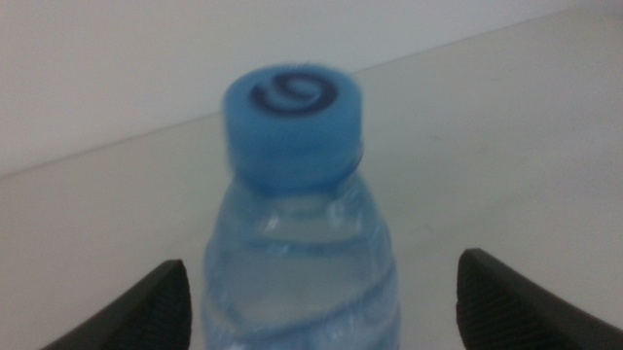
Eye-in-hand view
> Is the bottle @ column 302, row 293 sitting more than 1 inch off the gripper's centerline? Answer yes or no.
yes
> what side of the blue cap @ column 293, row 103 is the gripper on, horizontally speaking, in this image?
right
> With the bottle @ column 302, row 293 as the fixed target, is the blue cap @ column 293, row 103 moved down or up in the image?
down
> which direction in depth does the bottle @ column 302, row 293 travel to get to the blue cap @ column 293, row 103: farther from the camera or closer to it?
farther
